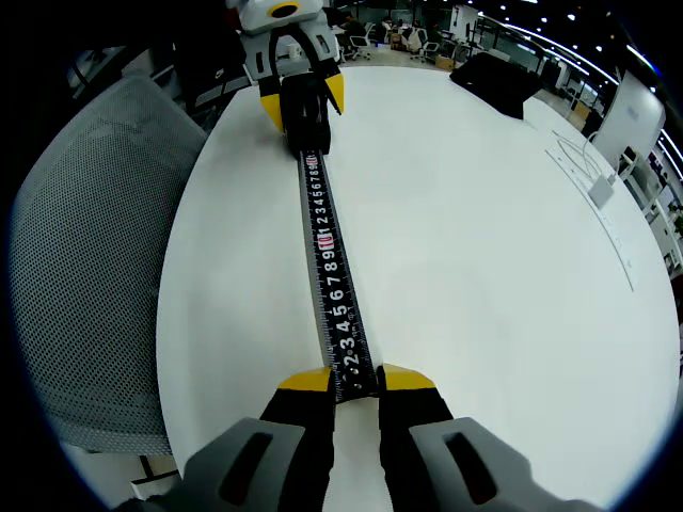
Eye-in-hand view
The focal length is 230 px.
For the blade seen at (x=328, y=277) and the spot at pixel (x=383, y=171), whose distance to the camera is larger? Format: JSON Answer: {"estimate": "spot at pixel (x=383, y=171)"}
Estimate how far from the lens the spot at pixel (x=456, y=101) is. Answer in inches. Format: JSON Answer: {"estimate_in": 12.7}
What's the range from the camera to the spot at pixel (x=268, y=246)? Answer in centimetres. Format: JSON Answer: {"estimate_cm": 16.8}
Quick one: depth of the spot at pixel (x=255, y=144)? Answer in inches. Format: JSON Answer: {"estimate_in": 9.7}
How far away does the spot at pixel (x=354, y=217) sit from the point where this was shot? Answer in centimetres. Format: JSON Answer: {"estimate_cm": 17.9}
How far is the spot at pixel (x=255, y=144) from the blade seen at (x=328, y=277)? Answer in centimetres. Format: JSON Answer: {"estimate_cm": 21.8}
